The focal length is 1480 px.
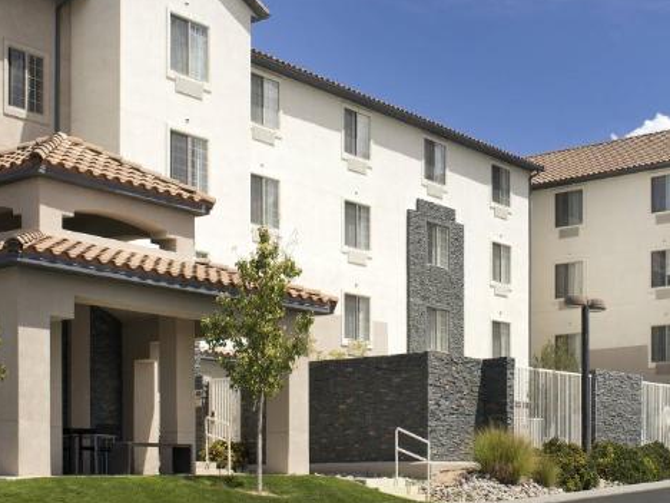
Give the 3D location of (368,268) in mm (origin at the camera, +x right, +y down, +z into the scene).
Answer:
(1177, 593, 51731)

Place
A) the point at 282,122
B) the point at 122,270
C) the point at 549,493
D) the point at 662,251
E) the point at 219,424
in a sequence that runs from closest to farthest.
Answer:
the point at 122,270, the point at 549,493, the point at 219,424, the point at 282,122, the point at 662,251

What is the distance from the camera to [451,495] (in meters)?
30.4

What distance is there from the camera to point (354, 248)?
168ft

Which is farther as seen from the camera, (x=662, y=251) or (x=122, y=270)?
(x=662, y=251)

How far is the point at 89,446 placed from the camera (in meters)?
29.0

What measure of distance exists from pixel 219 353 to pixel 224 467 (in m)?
6.01

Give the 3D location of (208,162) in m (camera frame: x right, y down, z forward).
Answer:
(-3.62, -2.55, 42.71)

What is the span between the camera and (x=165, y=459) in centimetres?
3015

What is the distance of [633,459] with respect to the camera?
115ft

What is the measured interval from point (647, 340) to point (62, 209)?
40.8m

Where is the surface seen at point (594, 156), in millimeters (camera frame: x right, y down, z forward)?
(12070, -4372, 68231)

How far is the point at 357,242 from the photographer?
51.4 m

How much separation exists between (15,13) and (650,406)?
1999cm

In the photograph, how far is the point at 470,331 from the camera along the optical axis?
187 ft

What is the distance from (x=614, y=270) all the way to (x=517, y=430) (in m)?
32.7

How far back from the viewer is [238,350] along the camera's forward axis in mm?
27949

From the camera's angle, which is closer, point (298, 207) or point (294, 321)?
point (294, 321)

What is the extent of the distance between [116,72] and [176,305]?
1280 centimetres

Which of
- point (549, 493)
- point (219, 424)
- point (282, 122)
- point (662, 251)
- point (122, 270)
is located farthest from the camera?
point (662, 251)

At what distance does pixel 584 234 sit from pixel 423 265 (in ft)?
47.8

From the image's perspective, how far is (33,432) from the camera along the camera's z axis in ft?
82.1
